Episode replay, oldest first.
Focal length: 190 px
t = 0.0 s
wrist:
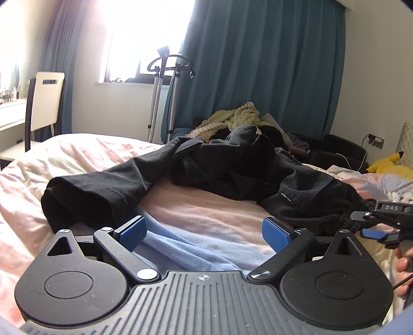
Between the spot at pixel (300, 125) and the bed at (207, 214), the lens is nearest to the bed at (207, 214).
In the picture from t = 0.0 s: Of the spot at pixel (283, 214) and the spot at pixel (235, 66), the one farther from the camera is the spot at pixel (235, 66).
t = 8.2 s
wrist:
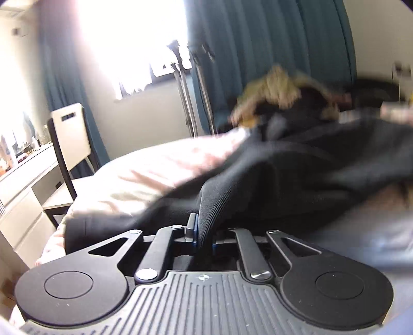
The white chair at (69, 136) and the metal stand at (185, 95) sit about 0.79 meters from each other.
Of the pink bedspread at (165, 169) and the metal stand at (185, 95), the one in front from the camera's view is the pink bedspread.
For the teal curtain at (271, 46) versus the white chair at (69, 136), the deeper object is the teal curtain.
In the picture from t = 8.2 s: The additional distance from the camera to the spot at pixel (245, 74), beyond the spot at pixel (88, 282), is 1.35 meters.
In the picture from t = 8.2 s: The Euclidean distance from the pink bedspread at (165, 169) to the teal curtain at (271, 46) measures 1.48 meters.
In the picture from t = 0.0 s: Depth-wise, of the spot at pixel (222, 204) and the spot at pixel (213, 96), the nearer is the spot at pixel (222, 204).
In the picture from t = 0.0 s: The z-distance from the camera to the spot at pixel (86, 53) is 1.30 meters.
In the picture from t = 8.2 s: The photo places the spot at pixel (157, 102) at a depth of 1.53 meters.
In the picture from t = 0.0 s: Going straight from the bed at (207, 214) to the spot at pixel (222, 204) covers 0.05 meters.
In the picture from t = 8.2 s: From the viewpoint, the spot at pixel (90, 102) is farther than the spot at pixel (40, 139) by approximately 0.35 meters.
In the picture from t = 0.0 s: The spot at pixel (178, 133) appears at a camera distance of 1.44 meters.
